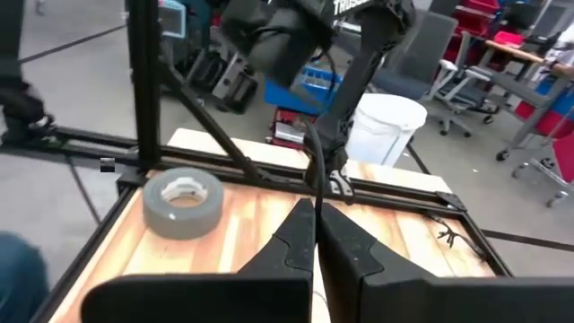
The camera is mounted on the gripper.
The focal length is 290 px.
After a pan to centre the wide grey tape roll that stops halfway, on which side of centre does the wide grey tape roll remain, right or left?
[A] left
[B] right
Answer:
A
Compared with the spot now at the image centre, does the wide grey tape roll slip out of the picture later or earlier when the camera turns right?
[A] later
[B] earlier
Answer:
B
